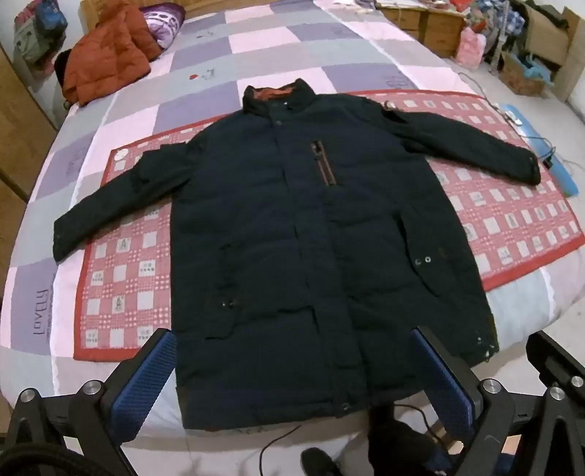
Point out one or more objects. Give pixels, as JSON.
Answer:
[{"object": "large dark navy padded coat", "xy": [299, 227]}]

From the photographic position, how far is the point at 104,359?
13.01 inches

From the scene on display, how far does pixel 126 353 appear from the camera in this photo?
13.46 inches

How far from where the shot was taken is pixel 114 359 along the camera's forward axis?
334 millimetres
